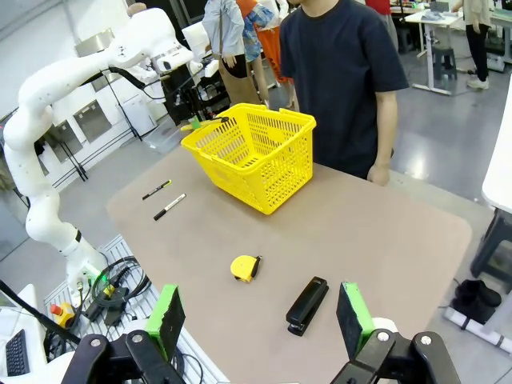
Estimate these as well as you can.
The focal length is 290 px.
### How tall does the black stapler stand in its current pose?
4.7 centimeters.

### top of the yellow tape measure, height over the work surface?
2.5 centimeters.

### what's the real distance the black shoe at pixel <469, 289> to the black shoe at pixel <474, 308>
10.8 centimeters.

